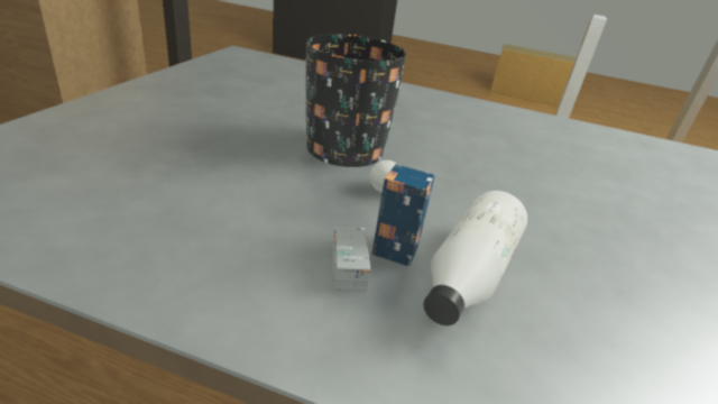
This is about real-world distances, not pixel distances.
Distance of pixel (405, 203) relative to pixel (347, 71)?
20.2 cm
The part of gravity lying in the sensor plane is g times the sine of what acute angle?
58 degrees
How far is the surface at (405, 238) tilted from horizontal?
90 degrees
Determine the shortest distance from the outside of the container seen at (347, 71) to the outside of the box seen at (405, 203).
14.7 cm
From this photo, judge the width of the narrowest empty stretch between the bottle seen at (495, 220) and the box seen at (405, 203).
2.3 cm
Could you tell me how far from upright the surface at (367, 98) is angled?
3 degrees
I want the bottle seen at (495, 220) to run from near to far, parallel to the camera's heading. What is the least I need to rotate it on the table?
26 degrees
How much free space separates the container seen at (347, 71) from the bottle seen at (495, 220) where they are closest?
16.5 cm
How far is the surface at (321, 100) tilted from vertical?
3 degrees
